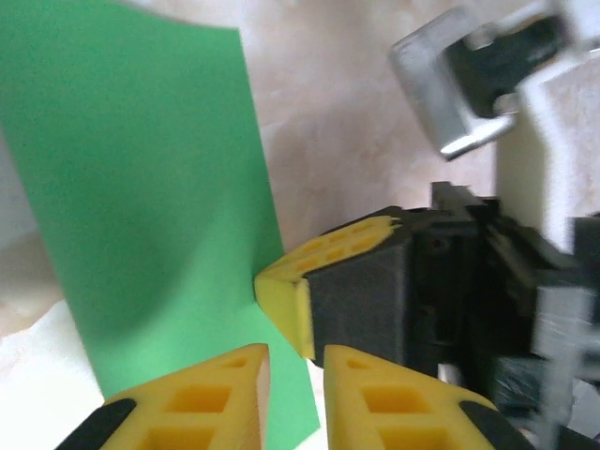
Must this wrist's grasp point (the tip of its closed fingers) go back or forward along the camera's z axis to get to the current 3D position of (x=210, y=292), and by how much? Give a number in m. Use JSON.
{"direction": "forward", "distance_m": 0.055}

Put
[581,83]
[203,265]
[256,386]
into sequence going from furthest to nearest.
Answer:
[581,83], [203,265], [256,386]

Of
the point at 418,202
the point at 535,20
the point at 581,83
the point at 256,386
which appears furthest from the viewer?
the point at 581,83

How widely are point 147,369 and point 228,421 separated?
0.09m

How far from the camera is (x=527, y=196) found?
0.12 metres

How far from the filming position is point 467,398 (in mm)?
65

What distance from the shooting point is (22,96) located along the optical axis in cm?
10.6

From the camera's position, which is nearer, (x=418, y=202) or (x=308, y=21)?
(x=308, y=21)

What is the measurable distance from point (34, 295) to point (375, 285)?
0.352 feet

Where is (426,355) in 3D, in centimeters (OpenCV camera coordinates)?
(4.7, 4.5, 12.9)

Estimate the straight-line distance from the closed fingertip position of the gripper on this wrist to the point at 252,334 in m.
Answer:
0.07

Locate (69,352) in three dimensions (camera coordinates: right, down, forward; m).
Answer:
(-0.074, 0.041, 0.121)

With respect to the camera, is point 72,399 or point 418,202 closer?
point 72,399

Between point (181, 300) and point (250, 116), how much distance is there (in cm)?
7.8

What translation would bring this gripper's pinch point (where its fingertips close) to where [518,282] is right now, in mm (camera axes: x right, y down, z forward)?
(58, -20, 2)

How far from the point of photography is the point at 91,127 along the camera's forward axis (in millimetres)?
117

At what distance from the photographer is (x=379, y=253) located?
0.12 meters

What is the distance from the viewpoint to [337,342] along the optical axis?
130 millimetres

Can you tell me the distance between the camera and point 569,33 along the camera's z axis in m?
0.09

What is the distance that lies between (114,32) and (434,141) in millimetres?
108

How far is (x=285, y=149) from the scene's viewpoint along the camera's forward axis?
16.3 cm

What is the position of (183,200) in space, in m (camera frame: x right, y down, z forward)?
(-0.041, -0.010, 0.138)

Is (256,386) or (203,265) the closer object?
(256,386)

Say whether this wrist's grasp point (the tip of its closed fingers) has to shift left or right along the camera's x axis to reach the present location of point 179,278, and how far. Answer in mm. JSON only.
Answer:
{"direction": "left", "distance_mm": 44}

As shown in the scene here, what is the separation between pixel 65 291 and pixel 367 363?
0.10m

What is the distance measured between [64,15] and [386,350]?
14.7cm

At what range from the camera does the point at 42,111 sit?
0.11 metres
